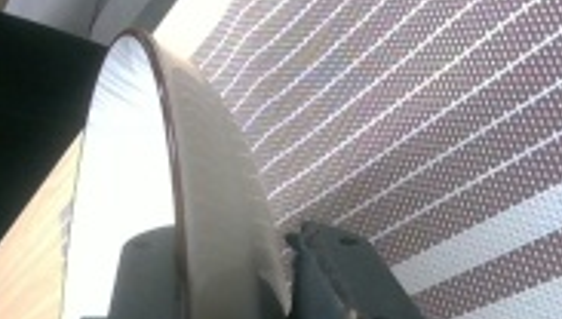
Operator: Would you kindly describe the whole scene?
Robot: Dark gripper fingers are holding a pale, rounded dish with a brown rim, tilted up on its edge. Behind it is a woven mat with brown and white stripes, and some light wood shows at the left. The upper left corner is dark.
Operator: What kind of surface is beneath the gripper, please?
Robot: A striped woven mat
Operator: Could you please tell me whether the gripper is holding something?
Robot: Yes, it is.
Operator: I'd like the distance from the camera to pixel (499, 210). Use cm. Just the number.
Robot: 19.9
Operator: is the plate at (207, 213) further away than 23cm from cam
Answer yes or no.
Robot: No.
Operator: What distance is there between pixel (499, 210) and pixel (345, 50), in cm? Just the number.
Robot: 9.0
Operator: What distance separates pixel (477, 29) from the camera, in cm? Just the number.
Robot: 21.6
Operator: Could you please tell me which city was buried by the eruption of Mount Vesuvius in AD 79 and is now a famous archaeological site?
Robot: Pompeii was buried by the eruption of Mount Vesuvius in AD 79.
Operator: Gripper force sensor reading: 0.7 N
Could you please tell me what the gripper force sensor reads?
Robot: The gripper force sensor reads 0.7 N.
